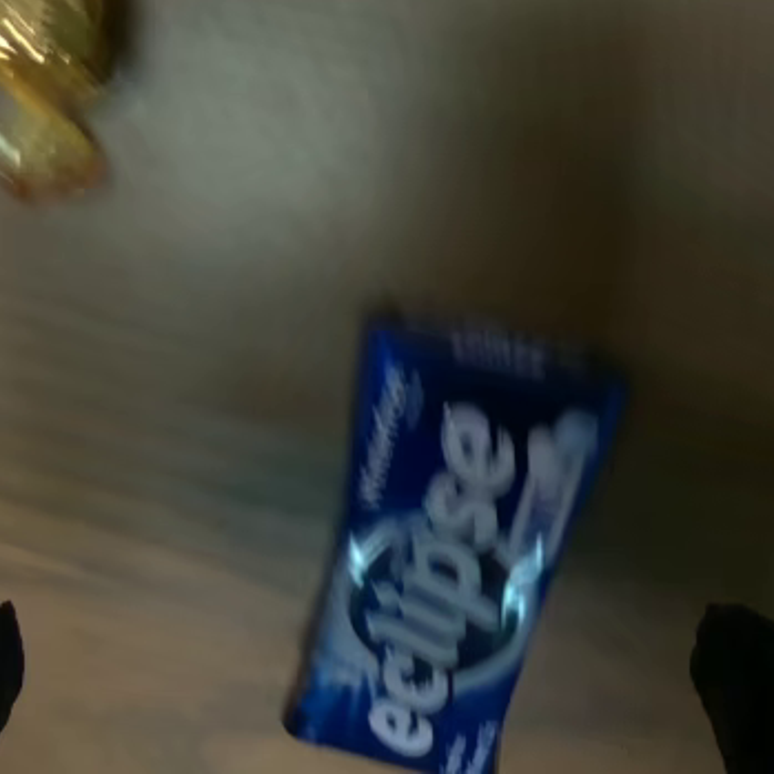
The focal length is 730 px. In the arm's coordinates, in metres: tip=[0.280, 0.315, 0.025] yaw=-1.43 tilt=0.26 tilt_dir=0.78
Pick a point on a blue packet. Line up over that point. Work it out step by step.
Blue packet: pixel (455, 557)
Where the gripper would land: (389, 525)
Gap right in the picture ≈ 0.010 m
Gap up in the picture ≈ -0.005 m
Picture right, in the arm's axes = (cos(yaw), sin(yaw)) = (cos(-1.43), sin(-1.43)) = (0.140, -0.990)
Picture up, in the arm's axes = (-sin(yaw), cos(yaw)) = (0.990, 0.140)
Move = gap right * picture right + gap up * picture up = 0.010 * (0.140, -0.990) + (-0.005) * (0.990, 0.140) = (-0.004, -0.011) m
Goal = tip + move = (0.280, 0.315) + (-0.004, -0.011) = (0.276, 0.304) m
Distance to move = sqrt((-0.004)^2 + (-0.011)^2) = 0.012 m
Lined up already (within 0.02 m)? 0.012 < 0.02, so yes
